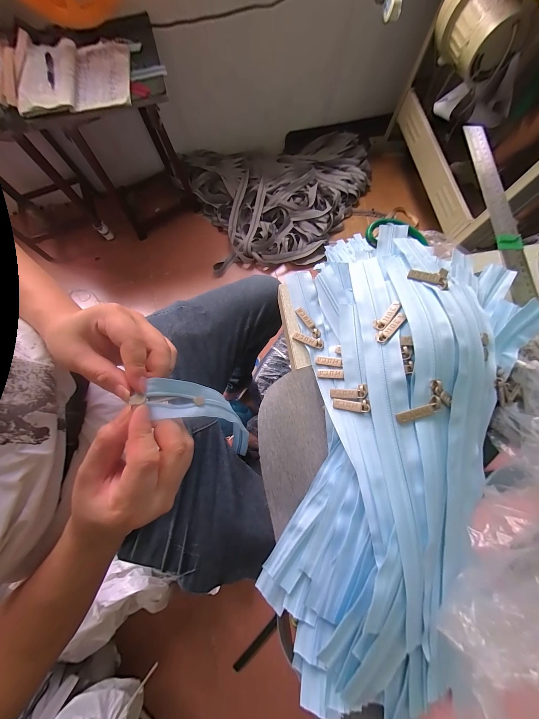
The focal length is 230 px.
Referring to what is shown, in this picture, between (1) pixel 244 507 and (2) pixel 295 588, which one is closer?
(2) pixel 295 588

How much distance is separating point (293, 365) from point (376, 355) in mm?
91

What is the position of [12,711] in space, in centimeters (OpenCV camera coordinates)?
(-22.5, 30.8, 20.5)

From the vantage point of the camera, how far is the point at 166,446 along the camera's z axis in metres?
0.206

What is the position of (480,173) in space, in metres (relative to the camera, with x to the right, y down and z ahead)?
(0.319, -0.282, 0.355)

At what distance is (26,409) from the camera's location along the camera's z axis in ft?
0.714

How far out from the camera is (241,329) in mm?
509

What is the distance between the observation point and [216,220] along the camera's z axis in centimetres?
113.1

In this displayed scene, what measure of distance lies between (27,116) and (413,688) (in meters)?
1.286

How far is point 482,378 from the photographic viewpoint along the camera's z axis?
21.6cm

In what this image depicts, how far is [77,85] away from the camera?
0.634m

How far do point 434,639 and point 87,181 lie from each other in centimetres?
164.0

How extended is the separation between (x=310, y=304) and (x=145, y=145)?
4.074ft

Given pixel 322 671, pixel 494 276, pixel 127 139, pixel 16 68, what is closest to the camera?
pixel 322 671

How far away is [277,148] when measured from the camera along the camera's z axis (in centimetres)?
118.3

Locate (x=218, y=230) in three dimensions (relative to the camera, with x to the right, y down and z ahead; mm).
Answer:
(-247, -625, 1137)

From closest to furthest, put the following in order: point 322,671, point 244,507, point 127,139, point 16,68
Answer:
1. point 322,671
2. point 244,507
3. point 16,68
4. point 127,139

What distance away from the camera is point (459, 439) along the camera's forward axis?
0.683 feet

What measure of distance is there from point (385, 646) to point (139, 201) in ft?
5.150

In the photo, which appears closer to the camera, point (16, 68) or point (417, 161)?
point (16, 68)

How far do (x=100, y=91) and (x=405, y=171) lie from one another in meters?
1.328

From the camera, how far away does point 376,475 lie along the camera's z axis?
20.7cm

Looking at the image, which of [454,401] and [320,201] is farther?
[320,201]
